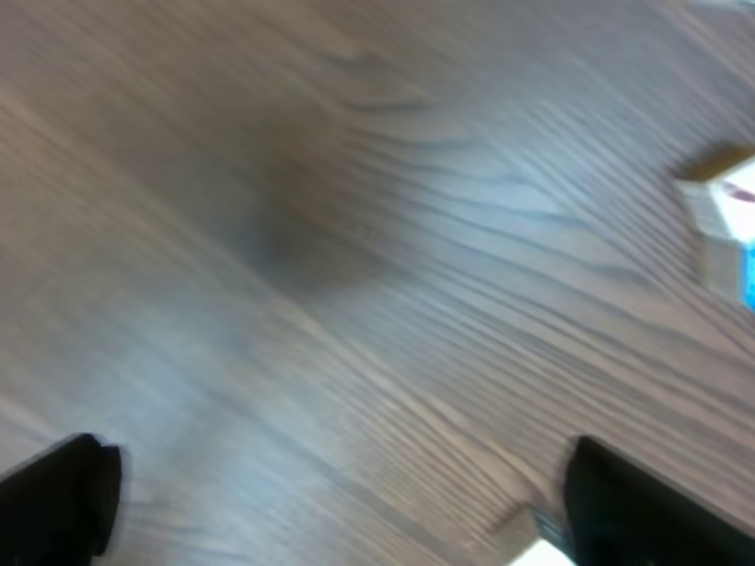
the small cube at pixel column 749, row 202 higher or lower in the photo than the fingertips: higher
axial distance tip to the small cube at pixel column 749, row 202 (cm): 14
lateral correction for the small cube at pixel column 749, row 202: right
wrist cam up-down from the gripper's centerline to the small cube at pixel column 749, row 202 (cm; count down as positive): -1
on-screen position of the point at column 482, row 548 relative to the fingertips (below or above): below
